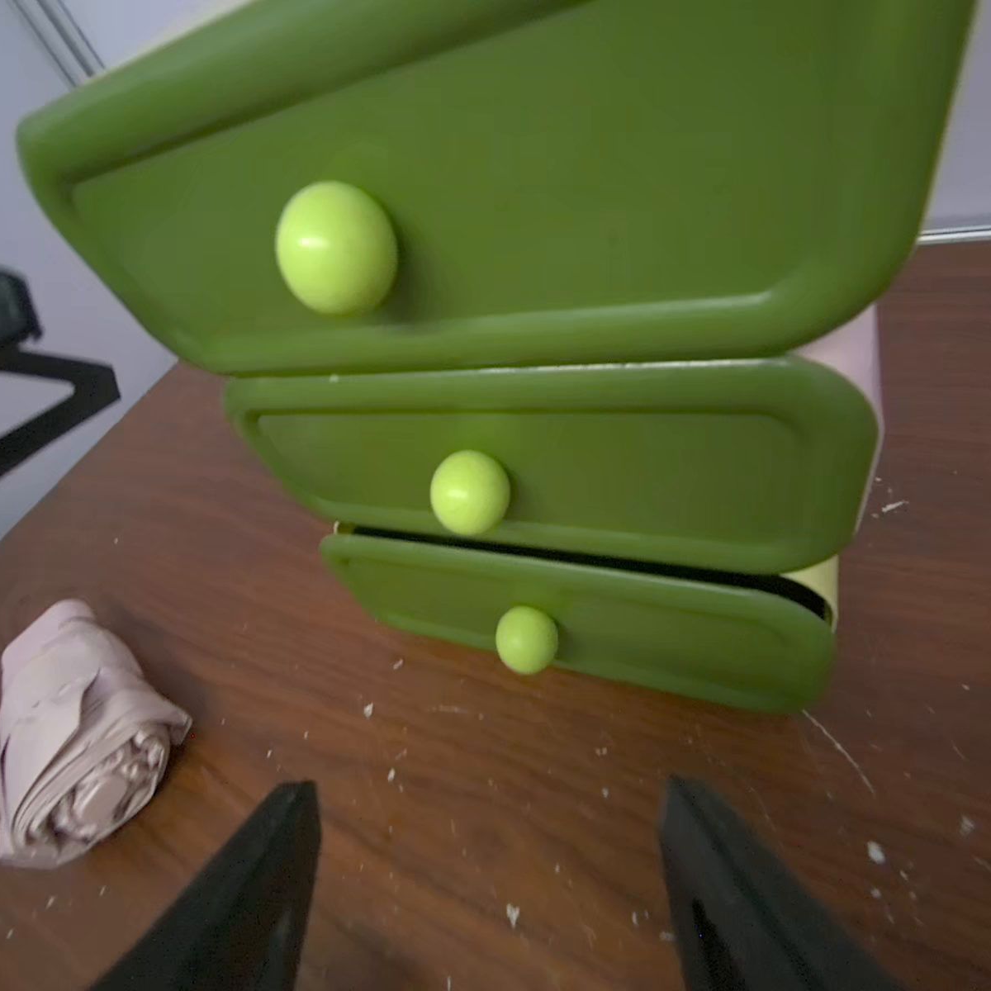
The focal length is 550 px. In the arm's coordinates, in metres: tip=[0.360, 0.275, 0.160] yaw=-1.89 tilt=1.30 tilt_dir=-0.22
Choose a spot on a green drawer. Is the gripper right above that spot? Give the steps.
Green drawer: at (708, 462)
Where the gripper would land: (602, 964)
Offset right in the image ~ 0.062 m
Offset up in the image ~ 0.070 m
Image right, in the arm's axes = (cos(yaw), sin(yaw)) = (cos(-1.89), sin(-1.89)) = (-0.314, -0.949)
Image up, in the arm's axes = (-sin(yaw), cos(yaw)) = (0.949, -0.314)
Move = offset right * image right + offset up * image up = 0.062 * (-0.314, -0.949) + 0.070 * (0.949, -0.314) = (0.047, -0.081) m
New position = tip + move = (0.360, 0.275) + (0.047, -0.081) = (0.407, 0.194) m
Distance to move = sqrt(0.047**2 + (-0.081)**2) = 0.094 m
Lined up (within 0.02 m)? 0.094 >= 0.02, so no
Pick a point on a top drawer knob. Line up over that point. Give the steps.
Top drawer knob: at (334, 229)
Where the gripper would land: (602, 964)
Offset right in the image ~ -0.002 m
Offset up in the image ~ 0.078 m
Image right, in the arm's axes = (cos(yaw), sin(yaw)) = (cos(-1.89), sin(-1.89)) = (-0.314, -0.949)
Image up, in the arm's axes = (-sin(yaw), cos(yaw)) = (0.949, -0.314)
Move = offset right * image right + offset up * image up = -0.002 * (-0.314, -0.949) + 0.078 * (0.949, -0.314) = (0.075, -0.023) m
New position = tip + move = (0.360, 0.275) + (0.075, -0.023) = (0.435, 0.252) m
Distance to move = sqrt(0.075**2 + (-0.023)**2) = 0.078 m
Lined up before moving (within 0.02 m)? 0.078 >= 0.02, so no
